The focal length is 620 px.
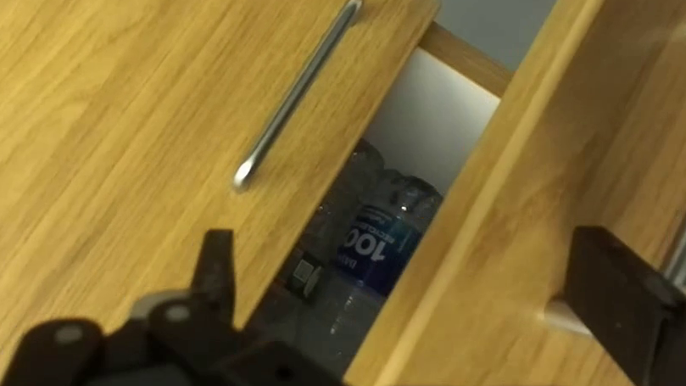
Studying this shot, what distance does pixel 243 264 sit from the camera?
11.28 inches

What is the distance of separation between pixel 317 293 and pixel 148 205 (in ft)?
0.846

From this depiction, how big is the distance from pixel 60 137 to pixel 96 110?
21 millimetres

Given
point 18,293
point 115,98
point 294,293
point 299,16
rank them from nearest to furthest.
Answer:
point 18,293
point 115,98
point 299,16
point 294,293

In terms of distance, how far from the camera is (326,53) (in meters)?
0.278

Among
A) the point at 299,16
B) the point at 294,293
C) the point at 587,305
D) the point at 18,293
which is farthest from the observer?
the point at 294,293

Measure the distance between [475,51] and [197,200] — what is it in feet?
0.566

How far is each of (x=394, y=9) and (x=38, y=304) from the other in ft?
0.730

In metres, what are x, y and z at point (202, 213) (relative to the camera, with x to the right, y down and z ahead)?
(-0.066, 0.010, 0.286)

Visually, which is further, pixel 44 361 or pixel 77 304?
pixel 77 304

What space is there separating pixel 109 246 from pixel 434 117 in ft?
0.740

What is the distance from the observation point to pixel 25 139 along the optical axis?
0.903 ft

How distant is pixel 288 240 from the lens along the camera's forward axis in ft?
0.960

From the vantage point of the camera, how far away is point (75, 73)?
284 mm

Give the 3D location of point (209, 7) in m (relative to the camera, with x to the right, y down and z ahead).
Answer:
(-0.066, -0.092, 0.301)

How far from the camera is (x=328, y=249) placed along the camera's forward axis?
519 mm

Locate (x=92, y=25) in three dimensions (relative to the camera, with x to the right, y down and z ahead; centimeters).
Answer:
(-12.2, -8.1, 28.9)

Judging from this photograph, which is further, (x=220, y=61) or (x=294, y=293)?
(x=294, y=293)

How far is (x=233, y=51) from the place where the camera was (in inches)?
11.82

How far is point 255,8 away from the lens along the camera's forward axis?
30.6 centimetres

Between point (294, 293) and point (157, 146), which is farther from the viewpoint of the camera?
point (294, 293)

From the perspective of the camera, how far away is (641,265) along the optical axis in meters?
0.139

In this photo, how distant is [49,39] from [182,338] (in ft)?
0.763
